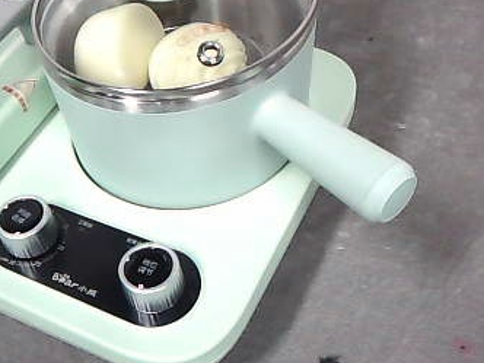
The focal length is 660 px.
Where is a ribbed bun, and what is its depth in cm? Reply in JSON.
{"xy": [191, 59], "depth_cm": 34.5}
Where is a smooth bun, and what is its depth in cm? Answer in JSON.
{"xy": [115, 43], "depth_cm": 38.0}
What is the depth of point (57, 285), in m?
0.363
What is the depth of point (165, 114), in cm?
32.5
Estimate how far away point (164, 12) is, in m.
0.384
